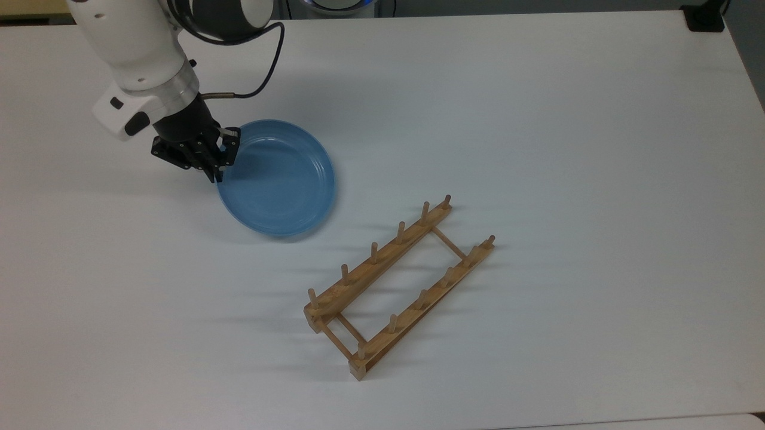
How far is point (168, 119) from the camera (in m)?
0.674
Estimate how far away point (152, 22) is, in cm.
57.2
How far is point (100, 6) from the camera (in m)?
0.530
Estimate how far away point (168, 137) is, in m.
0.702
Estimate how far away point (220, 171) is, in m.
0.817
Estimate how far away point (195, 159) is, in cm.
77.1
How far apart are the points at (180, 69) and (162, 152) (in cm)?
17.1
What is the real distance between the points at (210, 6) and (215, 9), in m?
0.007
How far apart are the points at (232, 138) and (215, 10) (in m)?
0.214
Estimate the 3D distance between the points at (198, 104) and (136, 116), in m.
0.084
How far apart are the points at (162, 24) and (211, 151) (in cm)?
22.2
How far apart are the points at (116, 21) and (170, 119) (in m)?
0.151
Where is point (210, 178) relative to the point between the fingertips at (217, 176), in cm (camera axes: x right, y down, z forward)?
-0.6, 0.5, -1.5
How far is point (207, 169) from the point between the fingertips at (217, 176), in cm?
3.1
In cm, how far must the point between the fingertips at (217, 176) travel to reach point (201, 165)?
4.7
